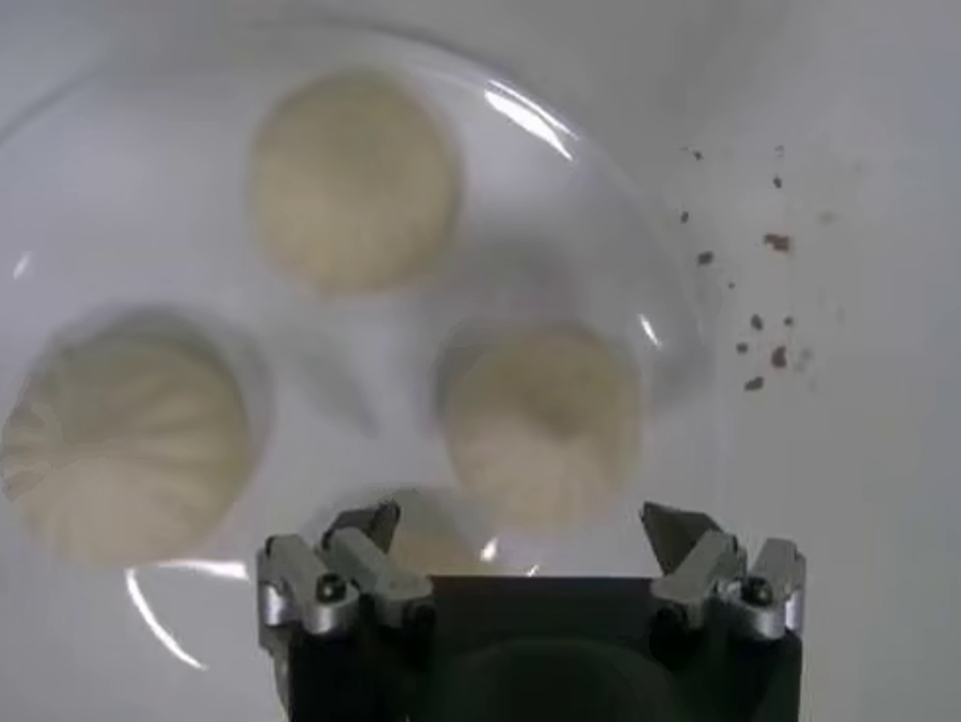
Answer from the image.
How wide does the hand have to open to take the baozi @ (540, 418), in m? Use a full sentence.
The real-world width of the baozi @ (540, 418) is close to 0.086 m.

